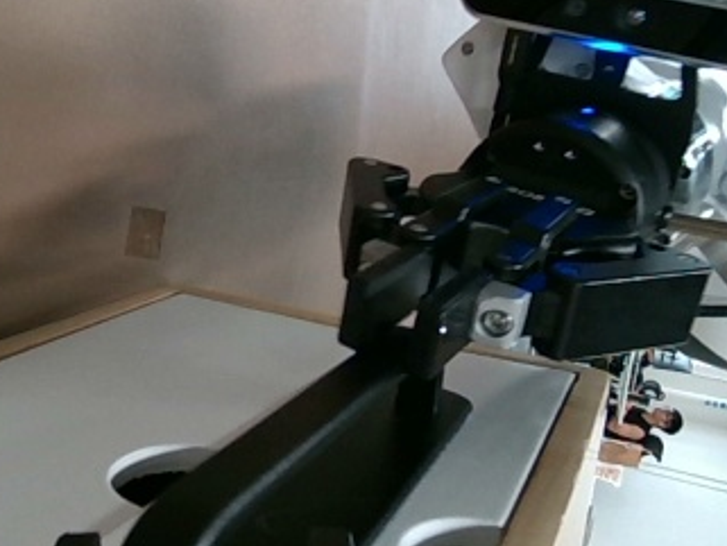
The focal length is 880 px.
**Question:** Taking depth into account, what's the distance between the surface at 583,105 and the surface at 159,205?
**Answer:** The distance from the surface at 583,105 to the surface at 159,205 is 195 millimeters.

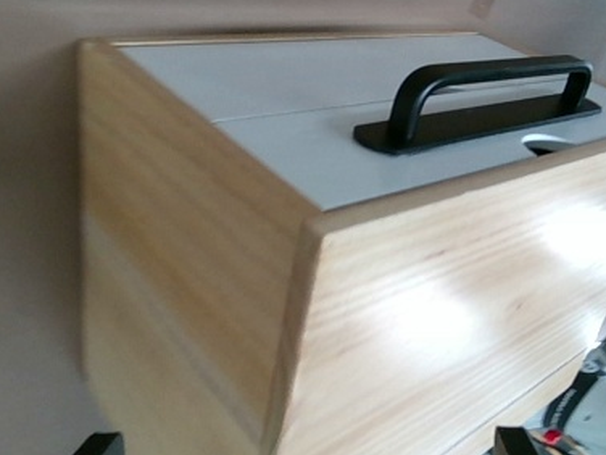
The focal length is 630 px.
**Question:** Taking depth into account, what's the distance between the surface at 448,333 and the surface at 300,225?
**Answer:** The distance from the surface at 448,333 to the surface at 300,225 is 130 millimeters.

